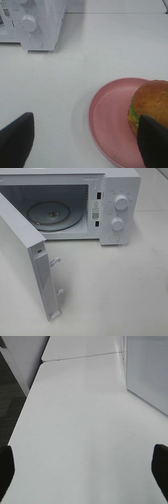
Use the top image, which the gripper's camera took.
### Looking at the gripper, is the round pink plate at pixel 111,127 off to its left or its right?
Right

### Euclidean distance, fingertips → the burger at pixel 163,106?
Approx. 21.3 cm

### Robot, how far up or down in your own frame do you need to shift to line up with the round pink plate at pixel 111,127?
Down 15.3 cm

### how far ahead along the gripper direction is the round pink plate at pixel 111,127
Approx. 20.9 cm

